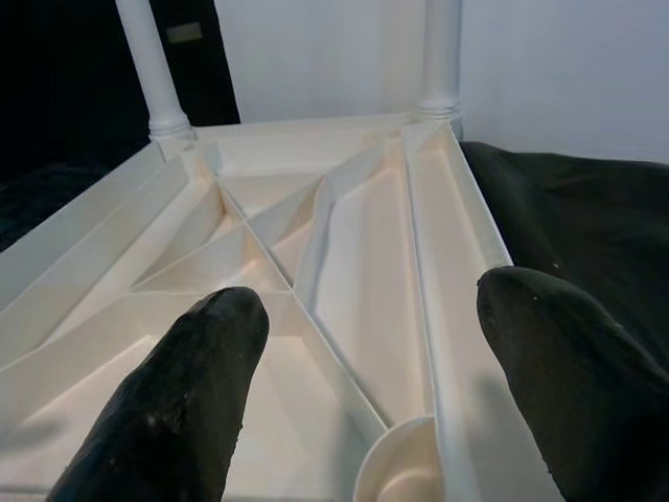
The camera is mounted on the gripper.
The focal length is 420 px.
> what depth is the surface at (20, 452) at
19.4 cm
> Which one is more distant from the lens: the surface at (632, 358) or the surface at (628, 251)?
The surface at (628, 251)
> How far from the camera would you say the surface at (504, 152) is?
45.6 cm
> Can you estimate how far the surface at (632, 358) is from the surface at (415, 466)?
11.3 cm
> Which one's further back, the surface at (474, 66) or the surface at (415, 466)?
The surface at (474, 66)
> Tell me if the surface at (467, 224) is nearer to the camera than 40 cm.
Yes
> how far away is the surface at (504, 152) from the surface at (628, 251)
19.3 cm
